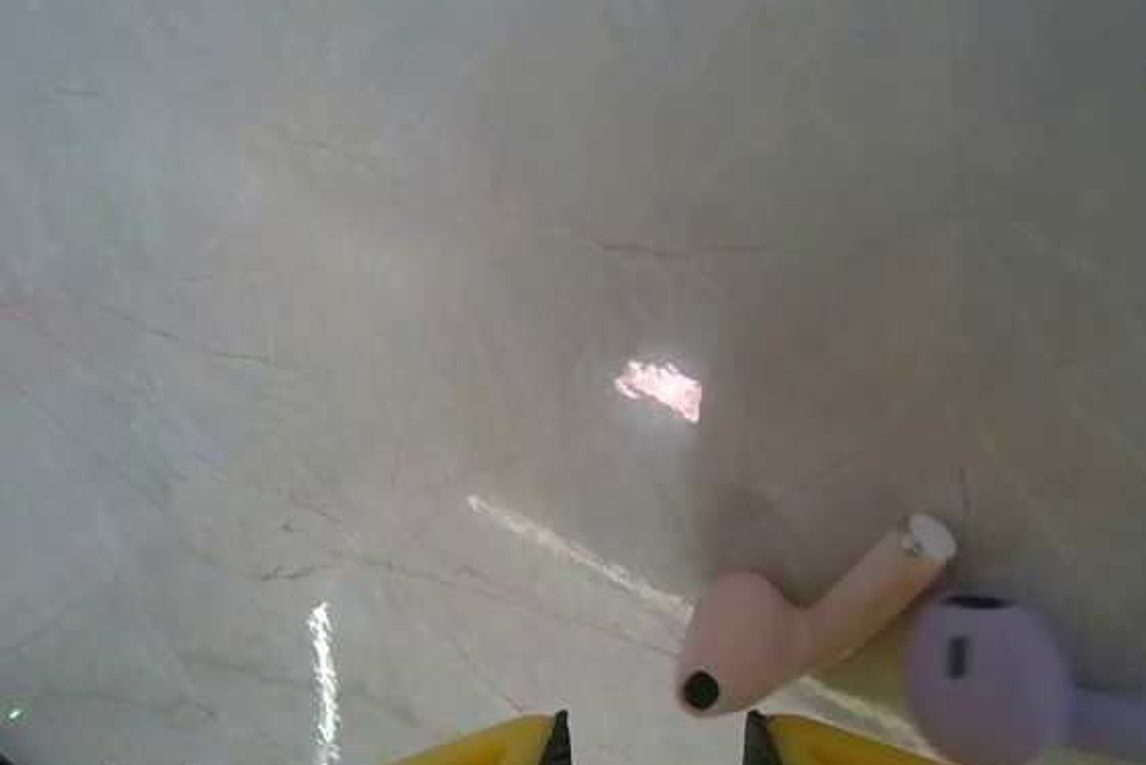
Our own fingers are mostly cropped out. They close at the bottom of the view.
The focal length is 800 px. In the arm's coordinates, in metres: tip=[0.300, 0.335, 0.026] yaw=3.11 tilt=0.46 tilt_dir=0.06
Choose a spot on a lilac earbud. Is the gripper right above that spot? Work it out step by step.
Lilac earbud: pixel (994, 696)
Spot straight below the gripper: (702, 677)
Error right in the image ≈ 0.033 m
Error up in the image ≈ 0.019 m (as if seen from straight overhead; perspective puts the point's pixel below the landing spot)
Image right, in the arm's axes = (cos(yaw), sin(yaw)) = (cos(3.11), sin(3.11)) = (-1.000, 0.032)
Image up, in the arm's axes = (-sin(yaw), cos(yaw)) = (-0.032, -1.000)
Move = error right × image right + error up × image up = 0.033 × (-1.000, 0.032) + 0.019 × (-0.032, -1.000) = (-0.034, -0.018) m
Goal = tip + move = (0.300, 0.335) + (-0.034, -0.018) = (0.266, 0.317) m
Length of the move = √((-0.034)² + (-0.018)²) = 0.038 m
Lined up (within 0.02 m)? 0.038 ≥ 0.02, so no
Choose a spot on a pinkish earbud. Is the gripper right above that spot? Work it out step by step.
Pinkish earbud: pixel (749, 643)
Spot straight below the gripper: (702, 677)
Error right in the image ≈ 0.009 m
Error up in the image ≈ 0.019 m
Image right, in the arm's axes = (cos(yaw), sin(yaw)) = (cos(3.11), sin(3.11)) = (-1.000, 0.032)
Image up, in the arm's axes = (-sin(yaw), cos(yaw)) = (-0.032, -1.000)
Move = error right × image right + error up × image up = 0.009 × (-1.000, 0.032) + 0.019 × (-0.032, -1.000) = (-0.010, -0.019) m
Goal = tip + move = (0.300, 0.335) + (-0.010, -0.019) = (0.290, 0.316) m
Length of the move = √((-0.010)² + (-0.019)²) = 0.021 m
Lined up (within 0.02 m)? 0.021 ≥ 0.02, so no
